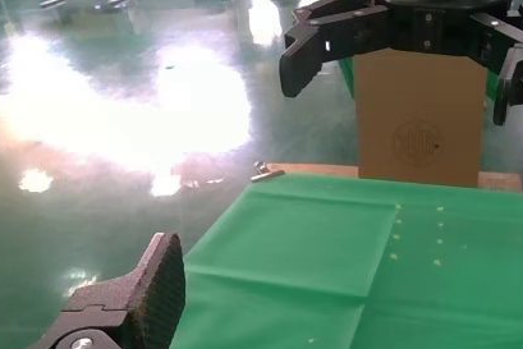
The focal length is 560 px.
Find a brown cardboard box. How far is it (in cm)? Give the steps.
Pixel: (420, 91)
Opposite edges: (357, 112), (482, 123)
Size in pixels = √((482 − 357)² + (123 − 112)²) = 125 px
True size ≈ 39.3 cm
Distance = focal length × true size ÷ size in pixels = 560 × 39.3 ÷ 125 = 176.1 cm
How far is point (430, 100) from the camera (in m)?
1.72
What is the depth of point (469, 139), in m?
1.78
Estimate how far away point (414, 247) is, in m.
0.94
